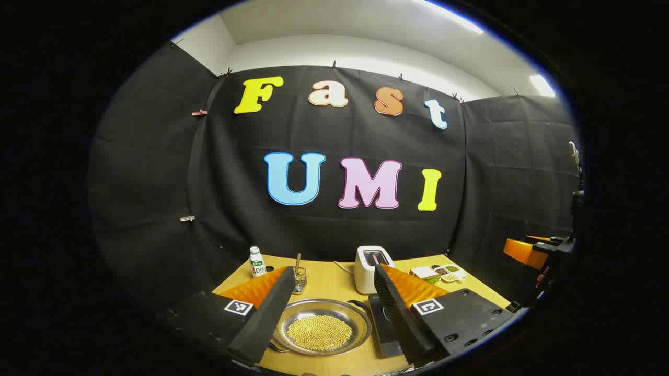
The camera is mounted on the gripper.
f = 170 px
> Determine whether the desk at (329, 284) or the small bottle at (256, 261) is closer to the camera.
small bottle
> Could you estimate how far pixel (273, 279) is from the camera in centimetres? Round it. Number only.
12
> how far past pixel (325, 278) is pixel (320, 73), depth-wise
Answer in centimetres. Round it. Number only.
17
